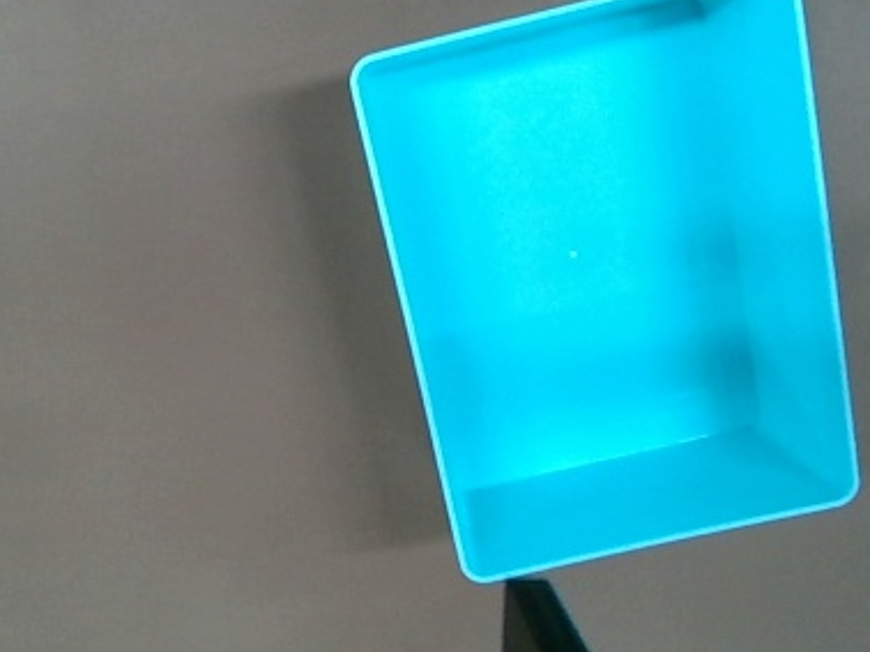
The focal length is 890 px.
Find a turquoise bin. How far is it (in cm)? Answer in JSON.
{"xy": [581, 268], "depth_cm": 59.4}
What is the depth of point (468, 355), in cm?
60.7
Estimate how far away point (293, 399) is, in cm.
61.9
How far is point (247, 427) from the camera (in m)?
0.624
